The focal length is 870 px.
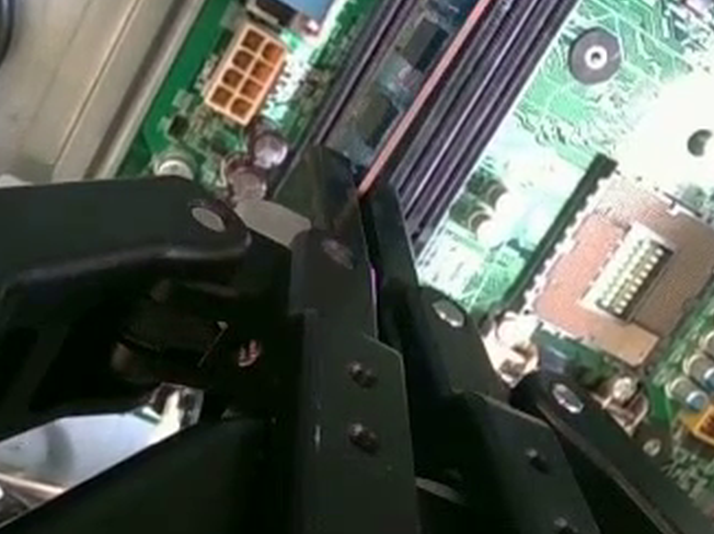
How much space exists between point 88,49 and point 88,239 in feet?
0.35

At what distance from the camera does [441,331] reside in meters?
0.12

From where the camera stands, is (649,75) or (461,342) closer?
(461,342)

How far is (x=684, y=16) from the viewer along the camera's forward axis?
0.633 feet

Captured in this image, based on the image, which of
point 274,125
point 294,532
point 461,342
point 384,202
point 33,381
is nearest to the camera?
point 294,532

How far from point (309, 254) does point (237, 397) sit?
0.076 feet

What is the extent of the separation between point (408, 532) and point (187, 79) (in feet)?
0.42

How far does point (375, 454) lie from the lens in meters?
0.08

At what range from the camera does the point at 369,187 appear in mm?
153

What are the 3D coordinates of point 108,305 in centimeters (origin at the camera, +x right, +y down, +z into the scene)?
(-2.8, 0.4, 9.7)

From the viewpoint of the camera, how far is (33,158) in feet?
0.63

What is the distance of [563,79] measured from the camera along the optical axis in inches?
7.60

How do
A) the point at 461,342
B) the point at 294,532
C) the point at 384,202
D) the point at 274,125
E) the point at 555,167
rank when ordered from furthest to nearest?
the point at 555,167
the point at 274,125
the point at 384,202
the point at 461,342
the point at 294,532

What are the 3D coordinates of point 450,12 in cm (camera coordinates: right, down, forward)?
(1.9, -5.1, 17.4)

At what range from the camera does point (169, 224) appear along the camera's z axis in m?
0.10

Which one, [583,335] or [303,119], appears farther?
[583,335]

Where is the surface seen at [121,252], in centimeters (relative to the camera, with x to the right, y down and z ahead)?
(-2.6, -0.2, 9.4)

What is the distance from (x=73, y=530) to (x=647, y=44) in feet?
0.55

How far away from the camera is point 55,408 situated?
0.10 meters

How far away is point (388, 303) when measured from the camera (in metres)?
0.12

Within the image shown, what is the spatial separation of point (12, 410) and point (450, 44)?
115mm

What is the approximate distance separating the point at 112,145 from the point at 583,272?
0.11 meters

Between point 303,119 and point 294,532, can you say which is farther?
point 303,119
